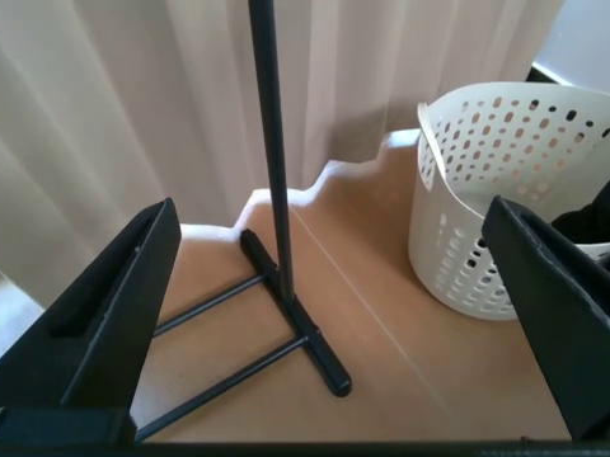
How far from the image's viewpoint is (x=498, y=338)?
0.800 m

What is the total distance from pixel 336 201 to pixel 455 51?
45.0cm

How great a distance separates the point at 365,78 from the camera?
85.1 centimetres

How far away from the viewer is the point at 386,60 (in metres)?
0.825

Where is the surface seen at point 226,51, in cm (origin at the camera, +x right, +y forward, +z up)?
(-13.1, 69.5, 29.8)

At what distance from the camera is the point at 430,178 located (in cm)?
71.6

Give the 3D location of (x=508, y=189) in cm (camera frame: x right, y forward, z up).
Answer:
(46.2, 93.7, 8.8)

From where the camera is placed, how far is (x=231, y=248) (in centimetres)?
93.1

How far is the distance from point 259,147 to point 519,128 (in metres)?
0.533

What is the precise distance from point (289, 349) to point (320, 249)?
0.810 ft

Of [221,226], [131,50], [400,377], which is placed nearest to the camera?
[131,50]

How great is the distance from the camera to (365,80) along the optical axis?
85.6 centimetres

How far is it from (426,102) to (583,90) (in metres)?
0.365

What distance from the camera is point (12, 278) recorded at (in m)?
0.679

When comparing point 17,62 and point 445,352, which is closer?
point 17,62

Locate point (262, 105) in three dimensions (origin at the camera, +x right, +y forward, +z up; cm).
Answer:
(-4.5, 43.8, 13.0)

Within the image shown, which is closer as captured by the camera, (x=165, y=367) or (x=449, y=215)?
(x=449, y=215)

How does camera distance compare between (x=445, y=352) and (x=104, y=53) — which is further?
(x=445, y=352)

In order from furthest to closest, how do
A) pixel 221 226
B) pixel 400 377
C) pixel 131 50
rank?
pixel 221 226 > pixel 400 377 > pixel 131 50

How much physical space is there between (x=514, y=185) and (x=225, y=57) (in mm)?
672

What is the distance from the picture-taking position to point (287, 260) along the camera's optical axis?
0.685 meters

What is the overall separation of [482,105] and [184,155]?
0.577 metres

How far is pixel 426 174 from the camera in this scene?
719 mm
